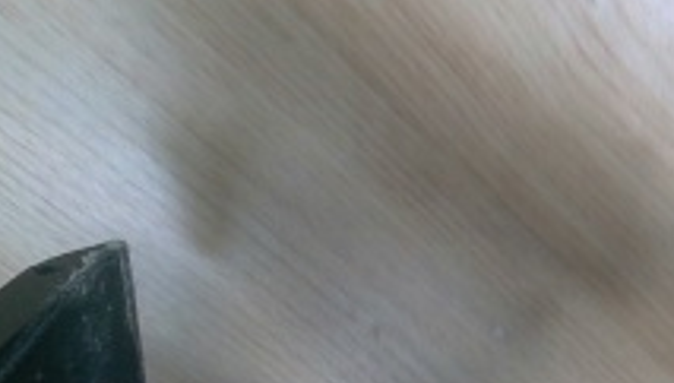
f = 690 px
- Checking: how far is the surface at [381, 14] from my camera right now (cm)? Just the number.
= 9.9
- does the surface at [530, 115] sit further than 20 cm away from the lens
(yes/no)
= No
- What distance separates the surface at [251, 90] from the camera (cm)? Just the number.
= 10.4
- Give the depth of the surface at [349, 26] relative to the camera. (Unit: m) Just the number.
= 0.100
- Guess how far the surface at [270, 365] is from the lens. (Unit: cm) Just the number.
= 12.1
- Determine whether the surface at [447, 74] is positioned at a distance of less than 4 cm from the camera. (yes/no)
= No
